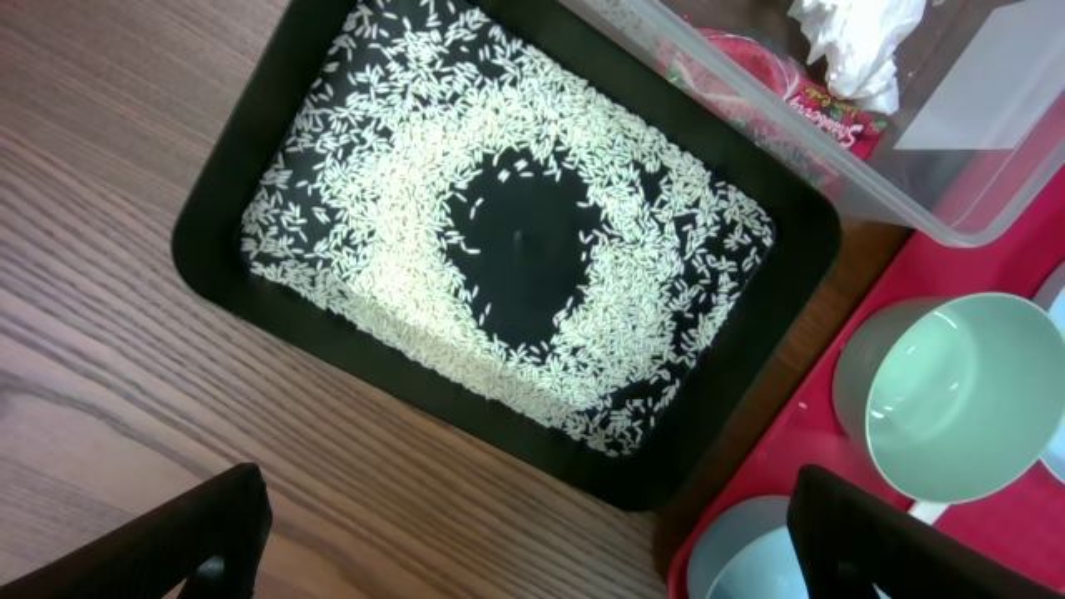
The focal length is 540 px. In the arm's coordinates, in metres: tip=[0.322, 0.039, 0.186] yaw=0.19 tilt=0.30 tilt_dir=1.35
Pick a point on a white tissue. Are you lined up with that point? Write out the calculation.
White tissue: at (856, 30)
Going straight down, the gripper lands at: (486, 298)
Error right in the image ≈ 0.170 m
Error up in the image ≈ 0.131 m
Image right, in the arm's axes = (cos(yaw), sin(yaw)) = (cos(0.19), sin(0.19)) = (0.982, 0.189)
Image up, in the arm's axes = (-sin(yaw), cos(yaw)) = (-0.189, 0.982)
Move = error right × image right + error up × image up = 0.170 × (0.982, 0.189) + 0.131 × (-0.189, 0.982) = (0.142, 0.161) m
Goal = tip + move = (0.322, 0.039) + (0.142, 0.161) = (0.464, 0.200) m
Length of the move = √(0.142² + 0.161²) = 0.215 m
Lined up (within 0.02 m)? 0.215 ≥ 0.02, so no
